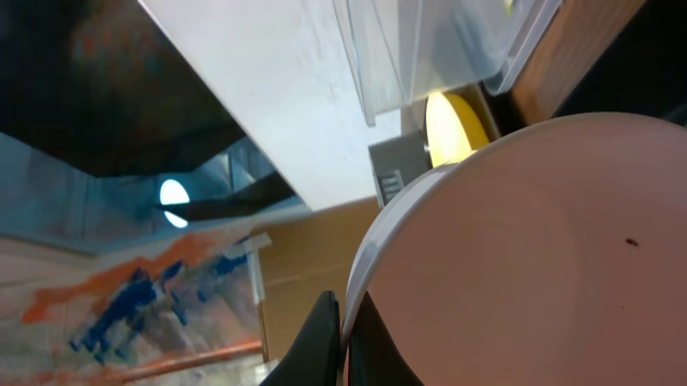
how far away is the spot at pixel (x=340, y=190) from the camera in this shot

The depth is 112.7 cm.

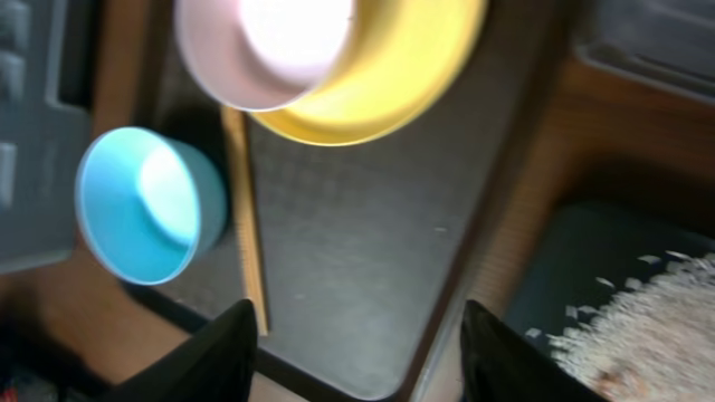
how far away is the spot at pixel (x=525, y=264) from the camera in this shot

The depth is 23.3 cm.

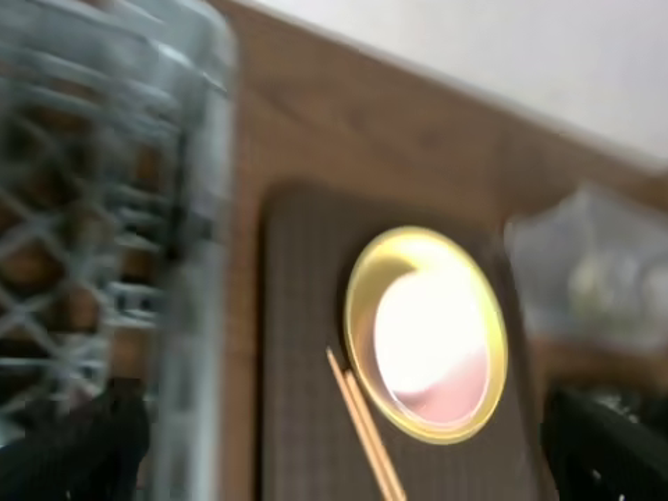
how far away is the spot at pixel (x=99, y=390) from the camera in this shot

The depth is 26.2 cm.

